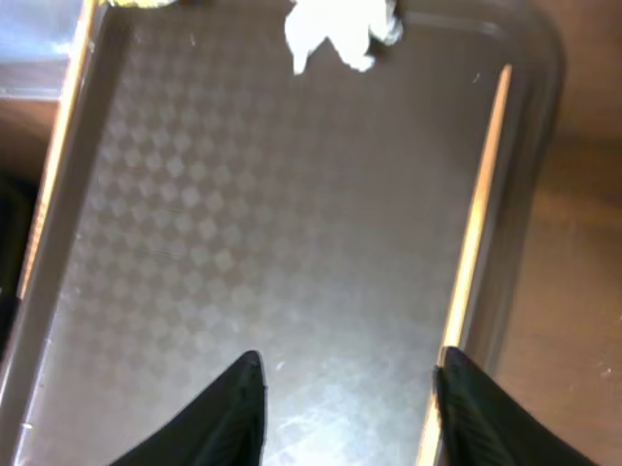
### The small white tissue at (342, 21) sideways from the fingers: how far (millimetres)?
left by 2

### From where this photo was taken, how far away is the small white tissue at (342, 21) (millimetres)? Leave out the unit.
251

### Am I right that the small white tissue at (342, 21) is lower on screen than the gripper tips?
no

